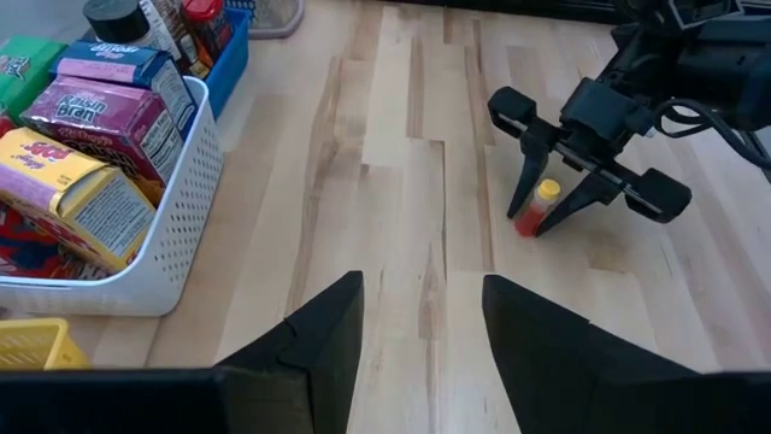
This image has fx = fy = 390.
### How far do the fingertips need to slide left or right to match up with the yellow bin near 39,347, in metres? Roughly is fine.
0.24 metres to the left or so.

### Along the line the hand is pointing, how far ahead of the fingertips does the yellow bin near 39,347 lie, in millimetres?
Something like 116 millimetres.

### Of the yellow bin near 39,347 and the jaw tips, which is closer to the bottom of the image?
The yellow bin near 39,347 is nearer the bottom of the image than the jaw tips.

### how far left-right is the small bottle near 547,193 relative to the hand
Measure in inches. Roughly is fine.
Maybe 5 inches to the right.

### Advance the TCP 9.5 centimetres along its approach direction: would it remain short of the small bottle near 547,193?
Yes.

